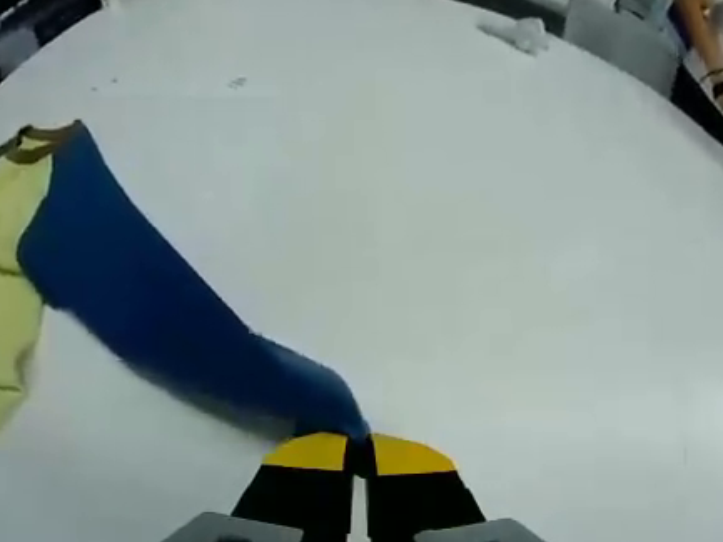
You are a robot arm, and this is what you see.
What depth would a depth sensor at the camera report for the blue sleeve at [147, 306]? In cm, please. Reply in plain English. Its depth is about 18.5cm.
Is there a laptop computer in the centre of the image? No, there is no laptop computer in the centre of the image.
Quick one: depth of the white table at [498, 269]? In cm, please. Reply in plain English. Roughly 24.4cm.
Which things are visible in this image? Yellow and blue garment, gripper, white surface, part of a person's arm
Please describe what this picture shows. A gripper with yellow and black fingertips holds the end of the blue sleeve of a yellow garment that lies on a white surface.
